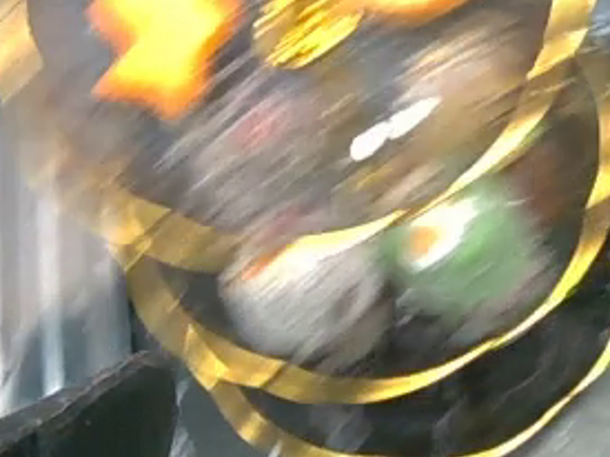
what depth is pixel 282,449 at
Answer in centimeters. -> roughly 44.7cm
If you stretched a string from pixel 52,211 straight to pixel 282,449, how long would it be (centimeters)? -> roughly 19.4cm
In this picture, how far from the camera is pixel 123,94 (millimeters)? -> roughly 260mm
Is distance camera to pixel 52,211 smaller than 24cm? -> no
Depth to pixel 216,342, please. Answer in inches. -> roughly 13.2in
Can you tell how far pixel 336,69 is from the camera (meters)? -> roughly 0.253m
